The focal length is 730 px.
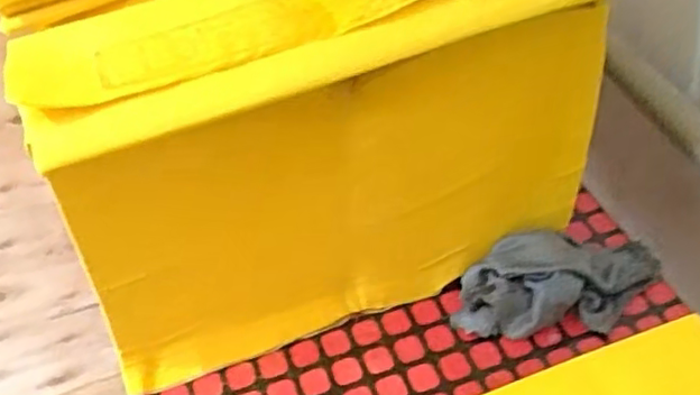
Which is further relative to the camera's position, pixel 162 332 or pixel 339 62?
pixel 162 332

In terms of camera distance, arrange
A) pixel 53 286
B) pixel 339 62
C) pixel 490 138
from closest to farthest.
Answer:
pixel 339 62, pixel 490 138, pixel 53 286

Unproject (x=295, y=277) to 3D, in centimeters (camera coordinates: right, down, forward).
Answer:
(-4.1, 6.0, 54.2)

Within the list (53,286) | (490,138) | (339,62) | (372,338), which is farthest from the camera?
(53,286)

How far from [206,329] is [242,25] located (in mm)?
224

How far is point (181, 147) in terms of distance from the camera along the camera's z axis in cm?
40.4

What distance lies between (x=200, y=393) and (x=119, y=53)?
0.860 feet

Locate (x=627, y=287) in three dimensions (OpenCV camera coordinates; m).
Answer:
(0.221, 0.072, 0.578)

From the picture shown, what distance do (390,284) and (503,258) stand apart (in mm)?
92

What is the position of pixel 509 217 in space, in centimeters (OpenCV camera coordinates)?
(12.5, 1.5, 56.8)

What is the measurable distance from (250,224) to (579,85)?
24.2 cm

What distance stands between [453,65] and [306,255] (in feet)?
0.58

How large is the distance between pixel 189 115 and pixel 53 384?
890 mm

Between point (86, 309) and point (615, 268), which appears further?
point (86, 309)

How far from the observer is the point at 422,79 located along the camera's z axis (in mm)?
447

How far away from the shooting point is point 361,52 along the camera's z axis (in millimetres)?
429

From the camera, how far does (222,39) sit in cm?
43.3

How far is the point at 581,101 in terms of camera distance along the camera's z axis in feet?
1.65

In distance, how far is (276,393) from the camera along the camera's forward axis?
0.54 meters

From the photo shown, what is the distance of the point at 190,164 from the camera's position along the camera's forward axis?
0.42 meters

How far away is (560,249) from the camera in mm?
579

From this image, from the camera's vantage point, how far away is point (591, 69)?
1.603ft

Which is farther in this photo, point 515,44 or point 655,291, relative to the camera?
point 655,291
